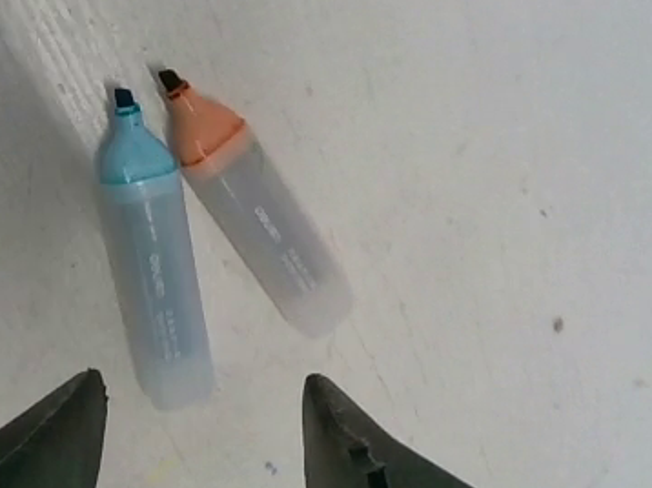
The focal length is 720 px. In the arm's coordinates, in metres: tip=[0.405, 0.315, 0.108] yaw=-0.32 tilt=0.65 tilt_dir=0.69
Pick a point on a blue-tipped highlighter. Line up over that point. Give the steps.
Blue-tipped highlighter: pixel (144, 213)
Going straight down, the gripper lands at: (108, 278)
Gap right in the image ≈ 0.008 m
Gap up in the image ≈ 0.023 m
Image right, in the arm's axes = (cos(yaw), sin(yaw)) = (cos(-0.32), sin(-0.32)) = (0.949, -0.315)
Image up, in the arm's axes = (-sin(yaw), cos(yaw)) = (0.315, 0.949)
Move = gap right * image right + gap up * image up = 0.008 * (0.949, -0.315) + 0.023 * (0.315, 0.949) = (0.015, 0.019) m
Goal = tip + move = (0.405, 0.315) + (0.015, 0.019) = (0.420, 0.334) m
Distance to move = sqrt(0.015^2 + 0.019^2) = 0.024 m
Lined up already (within 0.02 m)? 0.024 >= 0.02, so no
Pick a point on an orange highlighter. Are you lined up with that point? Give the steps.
Orange highlighter: pixel (228, 172)
Going straight down, the gripper lands at: (108, 278)
Gap right in the image ≈ 0.034 m
Gap up in the image ≈ 0.033 m
Image right, in the arm's axes = (cos(yaw), sin(yaw)) = (cos(-0.32), sin(-0.32)) = (0.949, -0.315)
Image up, in the arm's axes = (-sin(yaw), cos(yaw)) = (0.315, 0.949)
Move = gap right * image right + gap up * image up = 0.034 * (0.949, -0.315) + 0.033 * (0.315, 0.949) = (0.043, 0.021) m
Goal = tip + move = (0.405, 0.315) + (0.043, 0.021) = (0.448, 0.336) m
Distance to move = sqrt(0.043^2 + 0.021^2) = 0.048 m
Lined up (within 0.02 m)? 0.048 >= 0.02, so no
